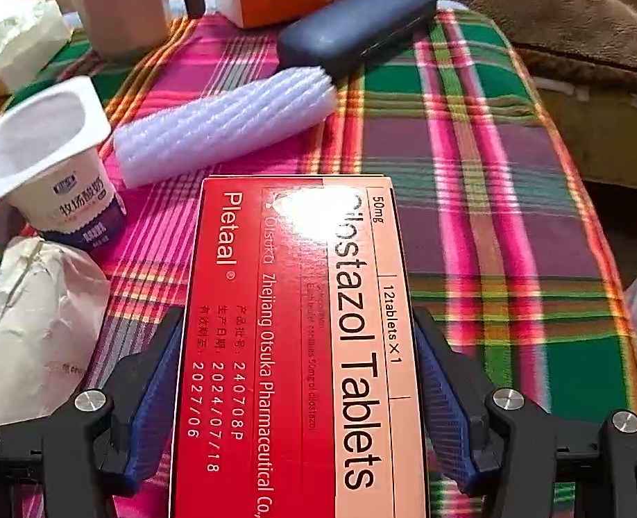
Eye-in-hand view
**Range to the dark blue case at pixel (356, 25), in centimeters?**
24.8

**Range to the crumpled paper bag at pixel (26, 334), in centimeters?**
11.6

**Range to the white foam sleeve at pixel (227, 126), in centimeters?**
18.8

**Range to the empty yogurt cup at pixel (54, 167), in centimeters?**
13.3

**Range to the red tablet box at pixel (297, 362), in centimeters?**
10.0

